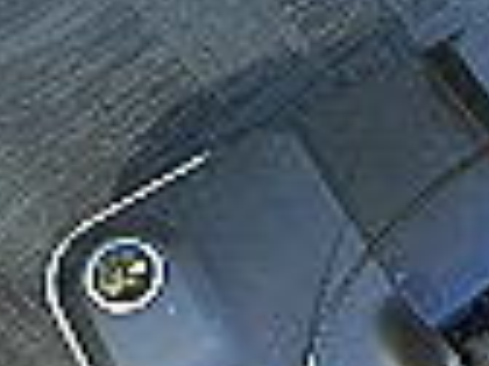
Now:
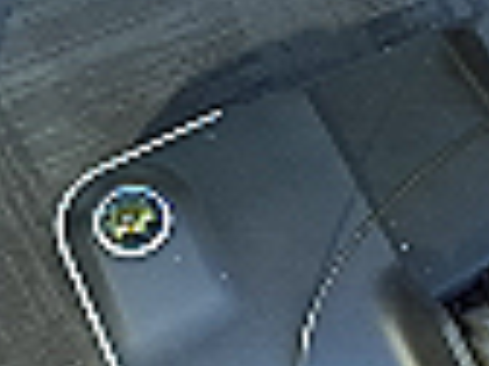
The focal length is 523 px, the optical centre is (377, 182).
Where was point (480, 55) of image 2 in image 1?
[463, 75]
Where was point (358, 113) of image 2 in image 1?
[345, 143]
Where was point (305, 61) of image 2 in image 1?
[290, 85]
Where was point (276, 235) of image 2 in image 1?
[271, 277]
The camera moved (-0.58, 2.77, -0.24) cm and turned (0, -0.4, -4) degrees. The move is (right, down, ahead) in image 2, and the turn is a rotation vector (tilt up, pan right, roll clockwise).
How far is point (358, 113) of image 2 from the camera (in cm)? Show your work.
Match in image 1: (345, 143)
Lens distortion: small
Corrected for the turn = (345, 143) rotated by (0, 0.4, 4) degrees = (351, 141)
Parallax in y = 141 - 113 = 28 px
Pixels from centre = 141 - 182 = -41 px
Depth = (focal length × move down - pixels from centre × move ahead) / parallax = (523 × 2.77 - (-41) × (-0.24)) / 28 = (1448.71 - 9.84) / 28 = 1438.87 / 28 = 51.4 cm
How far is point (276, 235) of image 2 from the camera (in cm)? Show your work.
Match in image 1: (271, 277)
Lens distortion: small
Corrected for the turn = (271, 277) rotated by (0, 0.4, 4) degrees = (268, 269)
Parallax in y = 269 - 235 = 34 px
Pixels from centre = 269 - 182 = 87 px
Depth = (focal length × move down - pixels from centre × move ahead) / parallax = (523 × 2.77 - 87 × (-0.24)) / 34 = (1448.71 - (-20.88)) / 34 = 1469.59 / 34 = 43.2 cm
